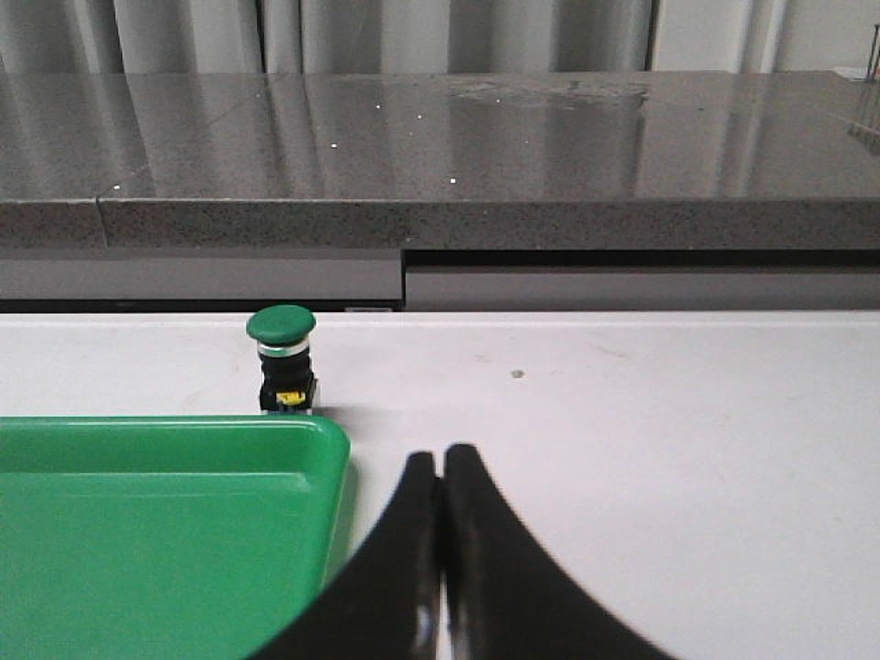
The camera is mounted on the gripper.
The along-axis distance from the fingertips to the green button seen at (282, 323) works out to 26 centimeters.
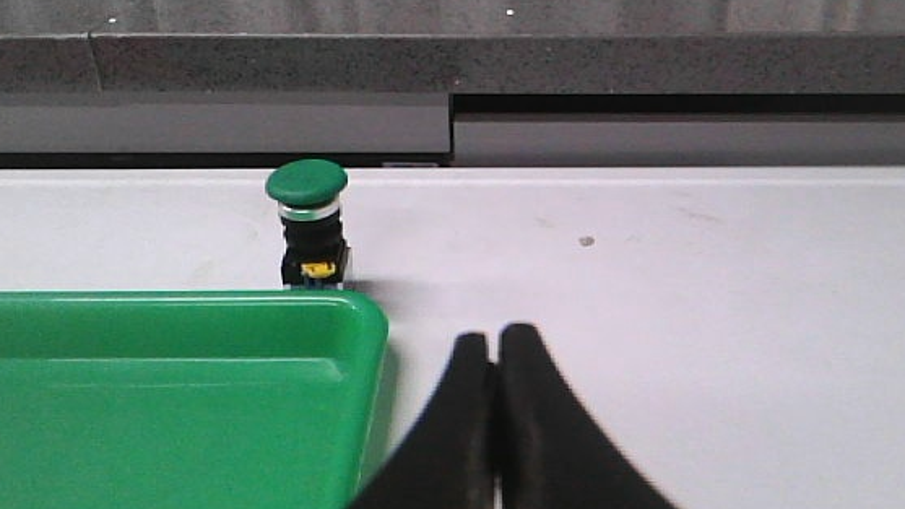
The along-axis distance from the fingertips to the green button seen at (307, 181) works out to 26 centimeters.
